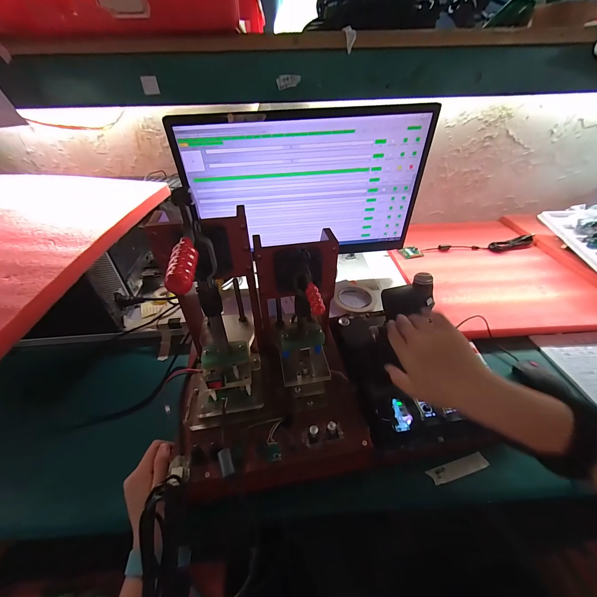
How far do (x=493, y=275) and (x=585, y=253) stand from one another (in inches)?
7.40

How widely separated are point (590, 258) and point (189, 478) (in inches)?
36.37

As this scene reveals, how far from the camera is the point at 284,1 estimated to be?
0.56 metres

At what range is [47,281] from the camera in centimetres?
38.3

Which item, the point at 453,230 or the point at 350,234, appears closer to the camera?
the point at 350,234

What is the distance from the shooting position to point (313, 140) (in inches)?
20.11

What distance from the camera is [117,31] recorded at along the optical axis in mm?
295

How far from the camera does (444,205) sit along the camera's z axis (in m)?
0.87

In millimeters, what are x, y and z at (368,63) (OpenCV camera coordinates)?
(88, -295, 340)

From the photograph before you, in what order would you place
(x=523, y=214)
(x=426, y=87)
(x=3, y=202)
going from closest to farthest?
(x=426, y=87) < (x=3, y=202) < (x=523, y=214)

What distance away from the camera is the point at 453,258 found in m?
0.76

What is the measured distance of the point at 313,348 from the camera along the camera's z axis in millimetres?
404

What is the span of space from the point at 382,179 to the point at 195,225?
0.46m

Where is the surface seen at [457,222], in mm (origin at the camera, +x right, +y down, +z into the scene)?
(539, -258, 918)

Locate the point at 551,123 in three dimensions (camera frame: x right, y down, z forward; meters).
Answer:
(0.691, -0.477, 0.743)

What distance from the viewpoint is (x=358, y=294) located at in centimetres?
64.9

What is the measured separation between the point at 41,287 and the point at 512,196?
1.20 metres

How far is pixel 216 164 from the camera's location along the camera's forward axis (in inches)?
20.57

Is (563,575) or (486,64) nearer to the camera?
(486,64)

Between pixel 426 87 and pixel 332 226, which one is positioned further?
pixel 332 226

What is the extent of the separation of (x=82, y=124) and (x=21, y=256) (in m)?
0.40

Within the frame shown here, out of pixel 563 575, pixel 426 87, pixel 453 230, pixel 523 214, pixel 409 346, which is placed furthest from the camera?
pixel 453 230

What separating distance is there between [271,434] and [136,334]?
0.39 metres
